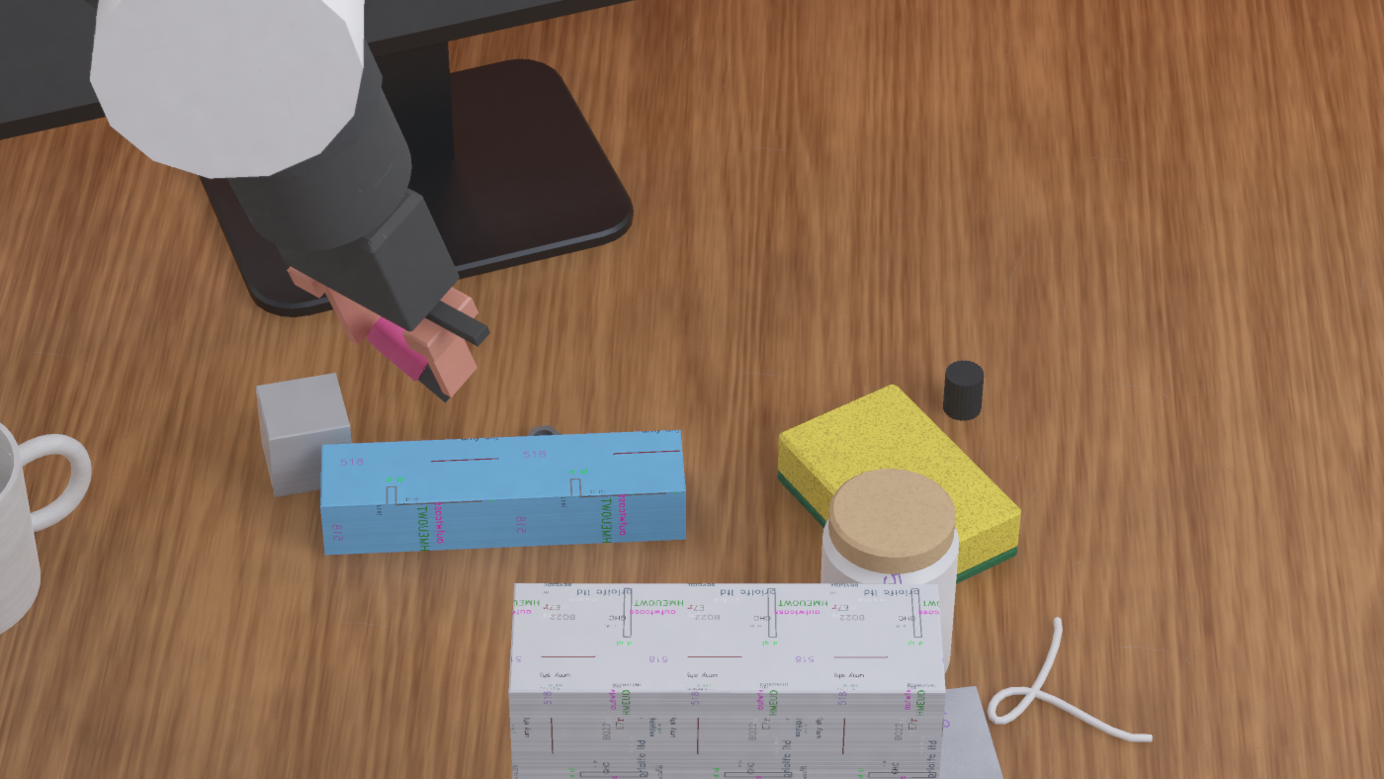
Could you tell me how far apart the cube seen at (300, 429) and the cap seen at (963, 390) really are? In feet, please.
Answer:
1.1 feet
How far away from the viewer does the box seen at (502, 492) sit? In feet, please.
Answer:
5.7 feet
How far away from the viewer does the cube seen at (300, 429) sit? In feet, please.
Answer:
5.8 feet
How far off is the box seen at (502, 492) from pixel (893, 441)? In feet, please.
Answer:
0.7 feet
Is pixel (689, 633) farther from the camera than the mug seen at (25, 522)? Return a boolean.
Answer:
False
